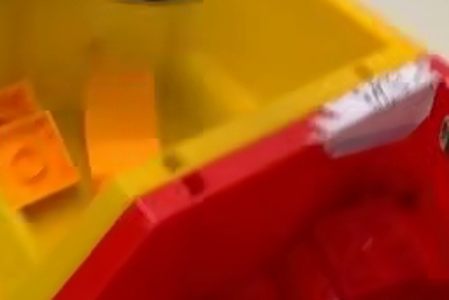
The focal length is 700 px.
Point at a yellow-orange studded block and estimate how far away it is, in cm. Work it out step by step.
Pixel: (121, 118)
Edges: (85, 124), (157, 118)
Size in pixels = √((157 − 85)² + (124 − 118)²) = 72 px
Real size ≈ 3.0 cm
Distance from the camera = focal length × real size / size in pixels = 700 × 3.0 / 72 = 29.2 cm
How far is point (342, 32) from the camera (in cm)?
27.5
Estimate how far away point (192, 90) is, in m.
0.335
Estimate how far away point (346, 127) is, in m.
0.225
